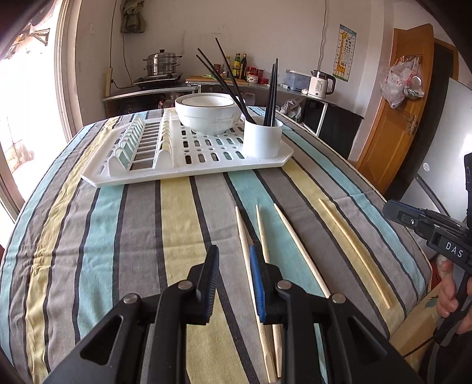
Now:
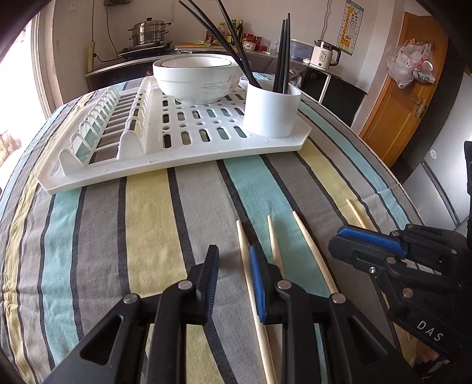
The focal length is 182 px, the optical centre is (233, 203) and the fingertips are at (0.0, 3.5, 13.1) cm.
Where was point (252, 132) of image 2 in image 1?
[248, 155]
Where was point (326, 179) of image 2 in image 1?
[303, 186]
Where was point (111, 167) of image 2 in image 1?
[149, 173]
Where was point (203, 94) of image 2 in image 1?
[213, 127]
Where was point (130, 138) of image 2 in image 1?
[164, 155]
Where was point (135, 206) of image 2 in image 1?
[168, 198]
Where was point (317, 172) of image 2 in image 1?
[296, 181]
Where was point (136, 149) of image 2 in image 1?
[167, 163]
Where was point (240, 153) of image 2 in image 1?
[239, 168]
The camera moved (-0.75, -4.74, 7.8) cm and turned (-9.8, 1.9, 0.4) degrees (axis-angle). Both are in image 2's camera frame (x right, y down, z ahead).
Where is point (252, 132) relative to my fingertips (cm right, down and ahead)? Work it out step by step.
In image 1: (248, 155)
Lens distortion: too large to triangulate
Depth ≈ 21.4 cm
Right of the camera ≈ 2.5 cm
Down from the camera ≈ -8.8 cm
From the fingertips = (right, down, depth) − fingertips = (2.5, -8.8, 21.4) − (0.0, 3.5, 13.1) = (2.5, -12.3, 8.3) cm
Is that point where the fingertips would close? no
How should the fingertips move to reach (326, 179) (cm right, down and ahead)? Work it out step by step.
In image 1: (303, 186)
Lens distortion: too large to triangulate
Depth ≈ 19.7 cm
Right of the camera ≈ 11.2 cm
Down from the camera ≈ -2.8 cm
From the fingertips = (right, down, depth) − fingertips = (11.2, -2.8, 19.7) − (0.0, 3.5, 13.1) = (11.2, -6.3, 6.6) cm
Is that point where the fingertips would close? no
